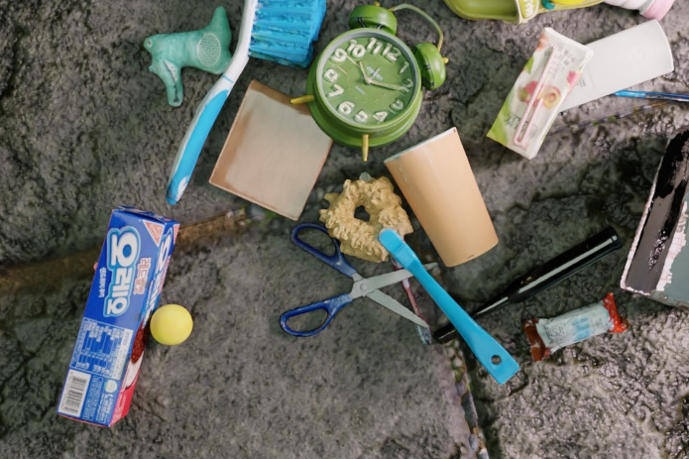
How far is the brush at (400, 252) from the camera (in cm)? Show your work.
Edges: (356, 180), (499, 383)
Real size across the view ≈ 23.7 cm
Size in the image = √((499 − 356)² + (383 − 180)²) = 248 px
Focal length ≈ 910 px
Distance = focal length × real size ÷ size in the image = 910 × 23.7 ÷ 248 = 87.0 cm
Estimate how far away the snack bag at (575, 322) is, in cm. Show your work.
Edges: (527, 341), (618, 310)
Real size across the view ≈ 9.6 cm
Size in the image = √((618 − 527)² + (341 − 310)²) = 96 px
Distance = focal length × real size ÷ size in the image = 910 × 9.6 ÷ 96 = 91.0 cm
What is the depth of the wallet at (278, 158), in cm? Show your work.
Edges: (287, 95), (240, 197)
Real size across the view ≈ 11.4 cm
Size in the image = √((287 − 240)² + (197 − 95)²) = 112 px
Distance = focal length × real size ÷ size in the image = 910 × 11.4 ÷ 112 = 92.6 cm
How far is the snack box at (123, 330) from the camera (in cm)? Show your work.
Edges: (147, 211), (88, 423)
Real size across the view ≈ 21.4 cm
Size in the image = √((147 − 88)² + (423 − 211)²) = 220 px
Distance = focal length × real size ÷ size in the image = 910 × 21.4 ÷ 220 = 88.5 cm
